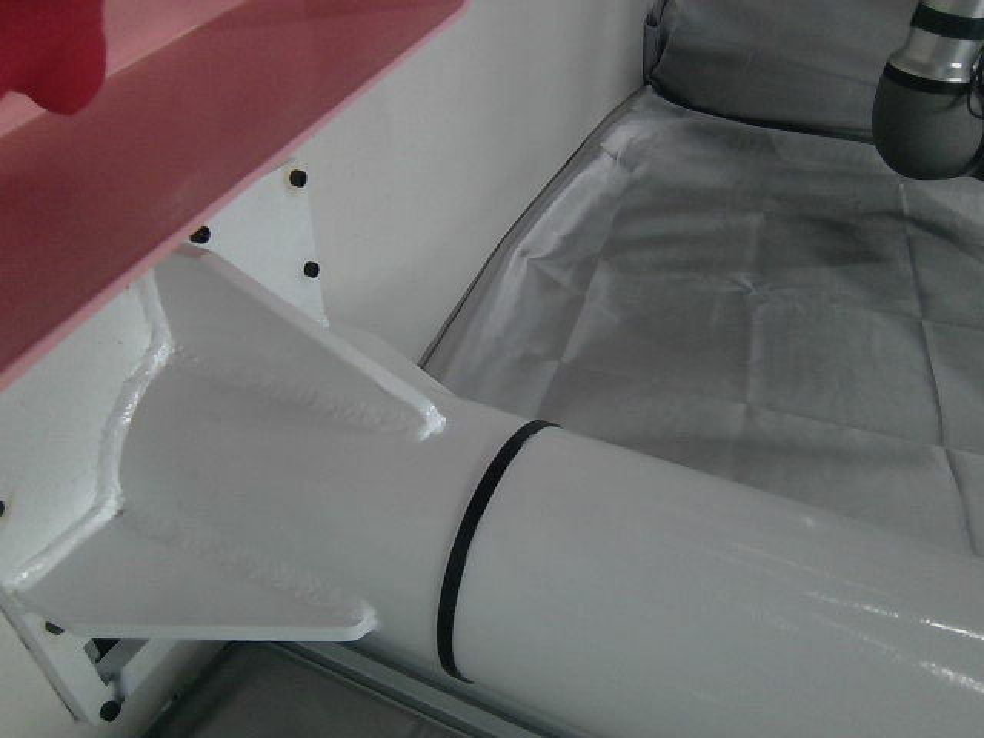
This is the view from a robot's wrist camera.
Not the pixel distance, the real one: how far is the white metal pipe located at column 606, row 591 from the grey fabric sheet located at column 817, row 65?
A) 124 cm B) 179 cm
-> A
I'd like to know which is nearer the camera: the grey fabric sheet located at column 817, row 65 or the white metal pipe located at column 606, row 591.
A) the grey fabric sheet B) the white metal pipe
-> B
